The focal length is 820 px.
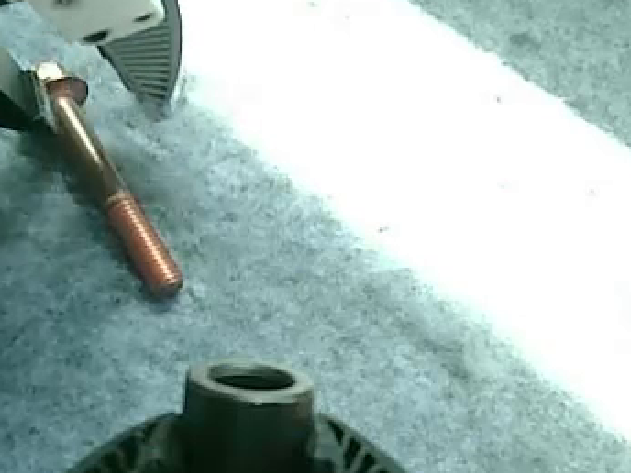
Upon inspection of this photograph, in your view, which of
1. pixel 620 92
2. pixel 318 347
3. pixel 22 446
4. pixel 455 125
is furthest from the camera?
pixel 620 92

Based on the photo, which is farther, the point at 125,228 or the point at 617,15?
the point at 617,15

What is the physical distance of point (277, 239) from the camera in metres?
0.236

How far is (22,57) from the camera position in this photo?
251 millimetres

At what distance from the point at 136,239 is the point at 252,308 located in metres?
0.036

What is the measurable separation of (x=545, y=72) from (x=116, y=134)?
148 millimetres

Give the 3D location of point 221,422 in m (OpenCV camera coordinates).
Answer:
(-0.014, 0.027, 0.119)

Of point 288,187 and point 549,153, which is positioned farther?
point 549,153

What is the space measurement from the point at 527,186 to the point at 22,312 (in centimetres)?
15.6

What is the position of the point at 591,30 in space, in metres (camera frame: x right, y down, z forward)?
(0.099, -0.074, 0.308)

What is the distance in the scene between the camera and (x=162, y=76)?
20.6 centimetres

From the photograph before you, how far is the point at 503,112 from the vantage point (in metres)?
0.278

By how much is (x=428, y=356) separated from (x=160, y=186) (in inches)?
3.54

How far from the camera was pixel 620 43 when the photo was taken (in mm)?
307

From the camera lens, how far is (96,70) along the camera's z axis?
254 mm

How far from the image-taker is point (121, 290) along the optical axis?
0.219 meters

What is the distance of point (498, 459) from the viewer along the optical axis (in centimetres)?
21.5

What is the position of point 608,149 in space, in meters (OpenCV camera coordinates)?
(0.096, -0.028, 0.279)

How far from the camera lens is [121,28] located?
0.160m

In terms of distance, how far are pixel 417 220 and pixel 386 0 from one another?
0.296 feet

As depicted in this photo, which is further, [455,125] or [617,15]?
[617,15]

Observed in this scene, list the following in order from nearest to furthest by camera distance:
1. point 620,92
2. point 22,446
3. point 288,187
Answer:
point 22,446
point 288,187
point 620,92

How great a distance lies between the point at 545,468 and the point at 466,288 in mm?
54
